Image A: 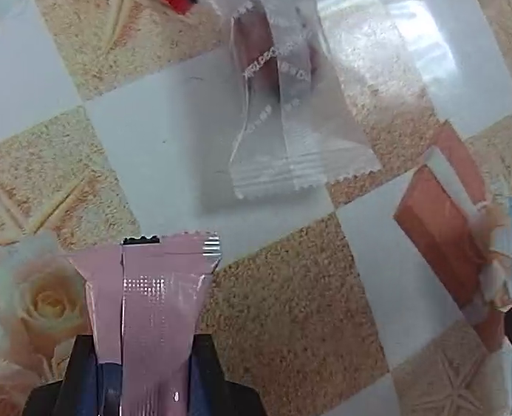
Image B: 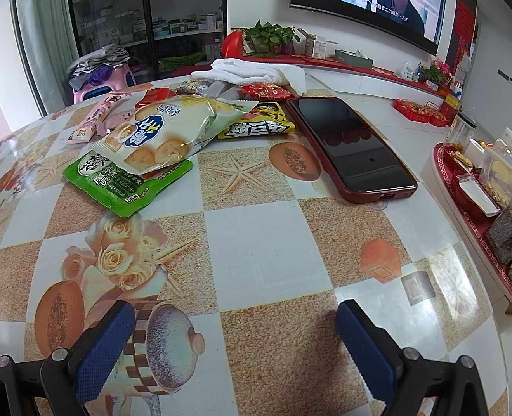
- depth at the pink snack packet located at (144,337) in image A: 10.3cm
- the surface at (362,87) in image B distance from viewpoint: 169.3cm
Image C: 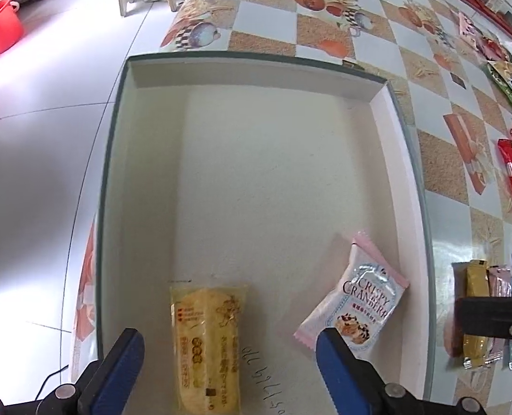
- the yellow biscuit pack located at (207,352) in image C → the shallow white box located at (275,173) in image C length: 12.2cm
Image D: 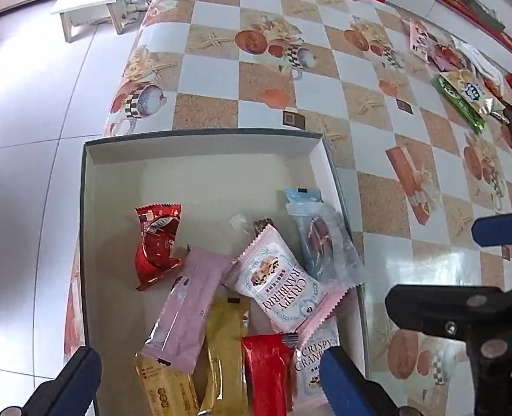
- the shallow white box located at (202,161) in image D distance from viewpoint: 26.5cm
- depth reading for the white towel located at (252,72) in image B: 28.8cm
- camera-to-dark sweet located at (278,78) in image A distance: 12.8cm
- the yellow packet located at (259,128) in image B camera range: 22.1cm
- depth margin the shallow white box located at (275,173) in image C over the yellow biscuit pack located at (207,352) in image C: 5.5cm
